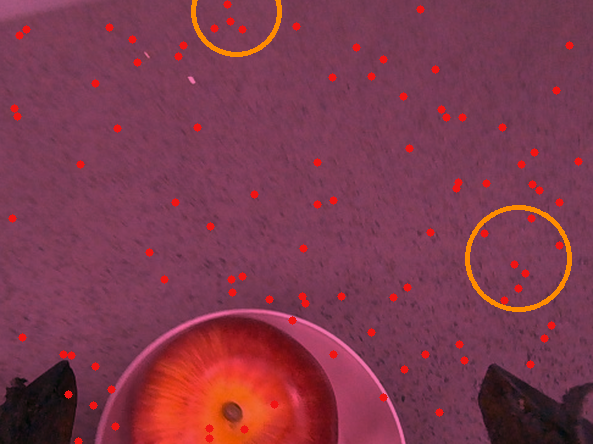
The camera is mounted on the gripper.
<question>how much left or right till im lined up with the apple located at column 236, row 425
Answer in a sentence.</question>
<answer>In the left-right direction, the apple located at column 236, row 425 is displaced from the claw by 0.7 centimeters left.</answer>
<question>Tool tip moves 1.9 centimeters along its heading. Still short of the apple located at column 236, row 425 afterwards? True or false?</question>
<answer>true</answer>
